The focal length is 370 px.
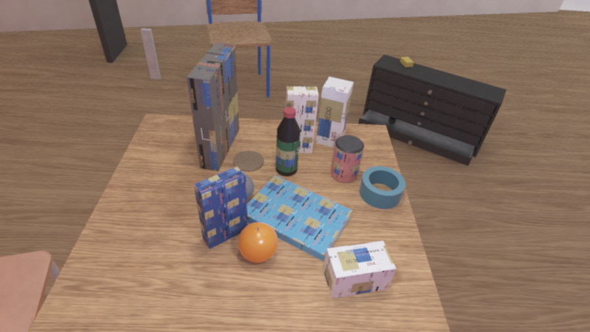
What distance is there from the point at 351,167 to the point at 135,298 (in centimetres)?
57.1

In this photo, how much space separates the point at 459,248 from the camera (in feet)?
6.480

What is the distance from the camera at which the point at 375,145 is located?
1.137 meters

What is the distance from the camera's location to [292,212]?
88.5 cm

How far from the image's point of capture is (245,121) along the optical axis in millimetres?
1191

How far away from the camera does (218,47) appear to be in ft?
3.145

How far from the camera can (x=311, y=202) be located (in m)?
0.913

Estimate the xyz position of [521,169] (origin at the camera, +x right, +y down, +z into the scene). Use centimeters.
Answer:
(150.6, 2.4, 249.4)

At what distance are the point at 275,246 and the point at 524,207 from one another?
2020 millimetres

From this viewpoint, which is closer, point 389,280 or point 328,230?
point 389,280

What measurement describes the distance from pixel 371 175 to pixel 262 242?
367 millimetres

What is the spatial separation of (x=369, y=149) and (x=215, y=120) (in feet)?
1.532

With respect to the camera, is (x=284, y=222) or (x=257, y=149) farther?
(x=257, y=149)

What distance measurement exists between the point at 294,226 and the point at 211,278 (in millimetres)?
212

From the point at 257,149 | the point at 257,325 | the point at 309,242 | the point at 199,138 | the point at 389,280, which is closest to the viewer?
the point at 257,325

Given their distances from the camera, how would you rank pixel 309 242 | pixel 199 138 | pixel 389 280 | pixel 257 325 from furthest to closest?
pixel 199 138 → pixel 309 242 → pixel 389 280 → pixel 257 325

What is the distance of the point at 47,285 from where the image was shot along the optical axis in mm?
1684

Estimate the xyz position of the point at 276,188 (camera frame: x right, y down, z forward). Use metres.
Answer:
(-0.046, 0.056, 0.943)

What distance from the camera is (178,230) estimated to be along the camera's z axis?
853 millimetres

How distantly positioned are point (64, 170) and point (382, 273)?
2.179 meters

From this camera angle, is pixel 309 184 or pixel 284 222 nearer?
pixel 284 222

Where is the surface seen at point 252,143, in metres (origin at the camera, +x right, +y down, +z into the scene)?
(-0.126, -0.067, 1.110)

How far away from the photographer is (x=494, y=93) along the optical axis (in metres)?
2.380
